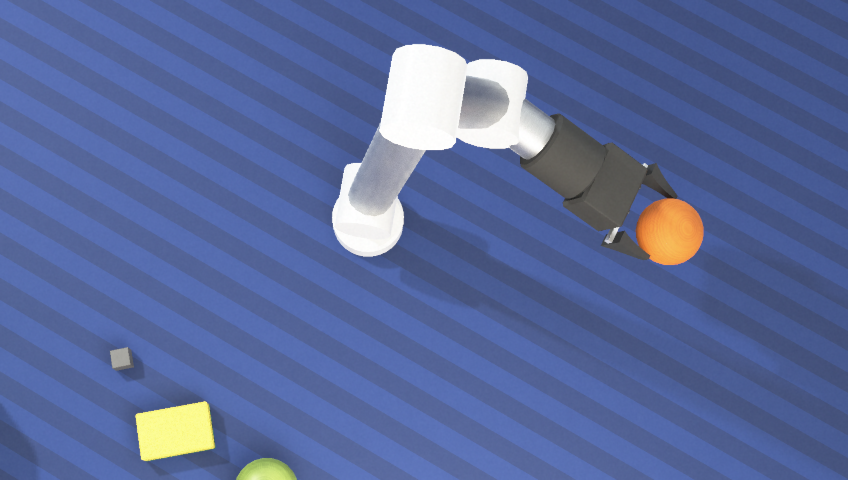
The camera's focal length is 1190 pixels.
From where the picture was taken, the sponge at pixel column 175, row 431 is about 5 feet away.
The distance from the camera to the cube at pixel column 121, row 359 is 5 feet.
The depth of the surface at column 370, row 253 is 5 feet.
From the lens, the surface at column 248, row 159 is about 5 feet away.
Measured point to point, the surface at column 248, row 159 and the cube at pixel column 121, row 359 are 1 foot apart.
Measured from the camera, the surface at column 25, row 25 is 5 feet away.
A straight line from the sponge at pixel column 175, row 431 to the surface at column 415, row 66 would be 2 feet long.
By my estimate, the surface at column 231, row 297 is 5 feet from the camera.
